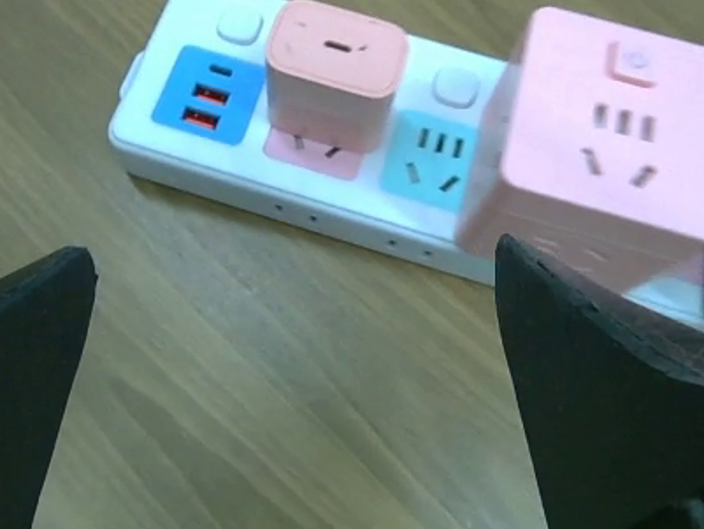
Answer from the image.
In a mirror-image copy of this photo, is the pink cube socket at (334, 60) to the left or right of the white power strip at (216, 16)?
Left.
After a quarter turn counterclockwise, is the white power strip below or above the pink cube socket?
Below.
